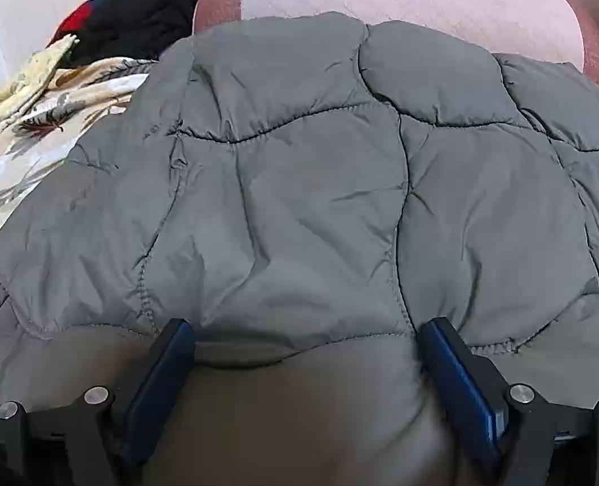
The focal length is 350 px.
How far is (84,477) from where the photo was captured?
0.044m

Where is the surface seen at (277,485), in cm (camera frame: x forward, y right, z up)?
(7.4, -0.6, -6.3)

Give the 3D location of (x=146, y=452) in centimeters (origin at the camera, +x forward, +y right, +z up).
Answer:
(6.6, -3.7, -5.1)

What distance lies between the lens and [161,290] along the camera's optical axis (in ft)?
0.375

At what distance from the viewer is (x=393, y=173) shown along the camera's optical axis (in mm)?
126

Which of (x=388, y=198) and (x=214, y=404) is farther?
(x=388, y=198)

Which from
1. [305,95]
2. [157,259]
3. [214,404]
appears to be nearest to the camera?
[214,404]

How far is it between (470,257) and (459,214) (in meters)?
0.017

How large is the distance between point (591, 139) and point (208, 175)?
0.208 m

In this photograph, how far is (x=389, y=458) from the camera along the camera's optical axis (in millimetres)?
77

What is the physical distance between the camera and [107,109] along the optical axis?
428 mm

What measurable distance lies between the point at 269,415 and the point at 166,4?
735 millimetres

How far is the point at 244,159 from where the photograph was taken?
133 millimetres

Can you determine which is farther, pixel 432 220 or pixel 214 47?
pixel 214 47

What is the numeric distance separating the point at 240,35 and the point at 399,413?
7.24 inches

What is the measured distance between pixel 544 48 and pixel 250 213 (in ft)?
2.055

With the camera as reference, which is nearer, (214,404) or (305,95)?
(214,404)

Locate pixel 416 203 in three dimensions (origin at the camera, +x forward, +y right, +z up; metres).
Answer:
(0.122, 0.043, 0.014)

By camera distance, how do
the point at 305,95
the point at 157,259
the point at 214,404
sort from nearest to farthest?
the point at 214,404, the point at 157,259, the point at 305,95

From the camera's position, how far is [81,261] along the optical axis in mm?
123

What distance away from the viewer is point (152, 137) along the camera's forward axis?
14.7 centimetres

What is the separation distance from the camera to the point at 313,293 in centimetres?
10.9

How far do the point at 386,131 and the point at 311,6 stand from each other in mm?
440
